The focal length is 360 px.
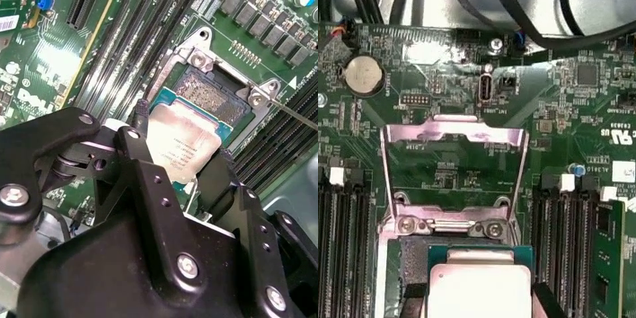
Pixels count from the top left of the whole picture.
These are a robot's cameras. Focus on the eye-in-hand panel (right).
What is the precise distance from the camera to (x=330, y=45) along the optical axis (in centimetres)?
19.0

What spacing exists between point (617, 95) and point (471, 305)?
0.448 ft

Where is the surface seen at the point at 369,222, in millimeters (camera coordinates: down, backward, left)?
(34, -188, 57)

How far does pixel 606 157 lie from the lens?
0.660 ft

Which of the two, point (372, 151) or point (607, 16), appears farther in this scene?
point (607, 16)

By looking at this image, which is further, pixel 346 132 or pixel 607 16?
pixel 607 16

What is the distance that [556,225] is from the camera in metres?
0.194

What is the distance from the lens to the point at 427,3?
0.686 ft

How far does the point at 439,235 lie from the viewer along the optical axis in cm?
18.8

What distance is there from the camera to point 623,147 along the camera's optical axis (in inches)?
7.95

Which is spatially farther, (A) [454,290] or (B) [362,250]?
(B) [362,250]

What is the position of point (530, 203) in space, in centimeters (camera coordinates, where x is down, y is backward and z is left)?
(2.4, -19.6, -2.9)

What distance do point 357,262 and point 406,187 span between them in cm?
4.7

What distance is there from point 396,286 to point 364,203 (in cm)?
4.7

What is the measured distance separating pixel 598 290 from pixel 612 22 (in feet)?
0.505

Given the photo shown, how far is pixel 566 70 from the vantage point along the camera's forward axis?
0.200m

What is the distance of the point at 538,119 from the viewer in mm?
199
